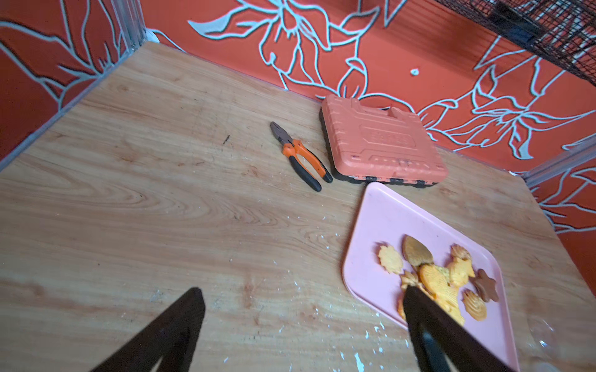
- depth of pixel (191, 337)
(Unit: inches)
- Somewhere near 3.4 in.
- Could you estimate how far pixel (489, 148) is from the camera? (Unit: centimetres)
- Close to 62.6 cm.
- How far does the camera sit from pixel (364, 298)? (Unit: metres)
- About 0.309 m from the camera.
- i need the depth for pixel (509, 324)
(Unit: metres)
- 0.351 m or so.
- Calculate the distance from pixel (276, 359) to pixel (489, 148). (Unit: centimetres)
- I'd say 76.2 cm.
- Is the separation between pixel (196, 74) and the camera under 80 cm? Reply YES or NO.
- YES
